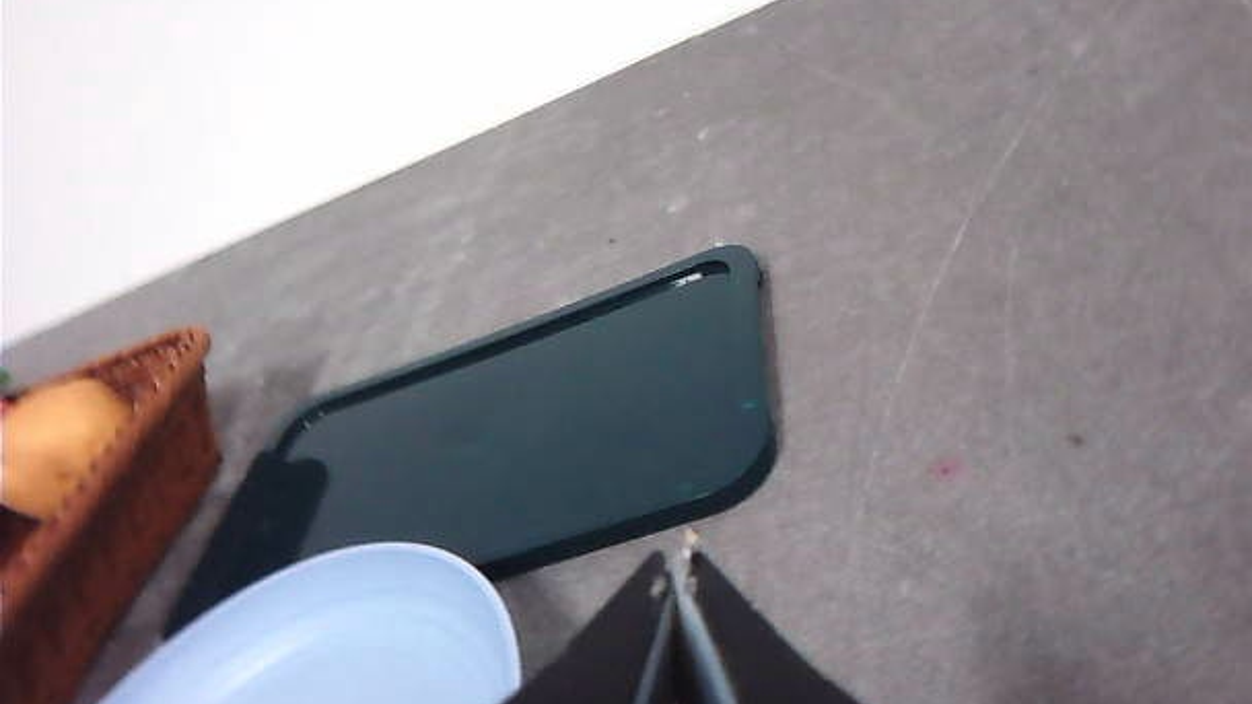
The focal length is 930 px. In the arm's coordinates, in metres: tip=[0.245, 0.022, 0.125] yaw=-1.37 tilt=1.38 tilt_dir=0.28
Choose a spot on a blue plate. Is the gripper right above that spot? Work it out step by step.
Blue plate: at (270, 696)
Going straight down, the gripper lands: below the picture
Offset right in the picture ≈ -0.203 m
Offset up in the picture ≈ 0.125 m
Picture right, in the arm's axes = (cos(yaw), sin(yaw)) = (cos(-1.37), sin(-1.37)) = (0.199, -0.980)
Picture up, in the arm's axes = (-sin(yaw), cos(yaw)) = (0.980, 0.199)
Move = offset right × picture right + offset up × picture up = -0.203 × (0.199, -0.980) + 0.125 × (0.980, 0.199) = (0.082, 0.224) m
Goal = tip + move = (0.245, 0.022) + (0.082, 0.224) = (0.327, 0.246) m
Length of the move = √(0.082² + 0.224²) = 0.239 m
Lined up (within 0.02 m)? 0.239 ≥ 0.02, so no
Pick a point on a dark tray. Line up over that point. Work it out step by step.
Dark tray: at (546, 423)
Going straight down, the gripper lands: below the picture
Offset right in the picture ≈ -0.099 m
Offset up in the picture ≈ 0.224 m
Picture right, in the arm's axes = (cos(yaw), sin(yaw)) = (cos(-1.37), sin(-1.37)) = (0.199, -0.980)
Picture up, in the arm's axes = (-sin(yaw), cos(yaw)) = (0.980, 0.199)
Move = offset right × picture right + offset up × picture up = -0.099 × (0.199, -0.980) + 0.224 × (0.980, 0.199) = (0.200, 0.142) m
Goal = tip + move = (0.245, 0.022) + (0.200, 0.142) = (0.445, 0.164) m
Length of the move = √(0.200² + 0.142²) = 0.245 m
Lined up to begin with (within 0.02 m)? 0.245 ≥ 0.02, so no
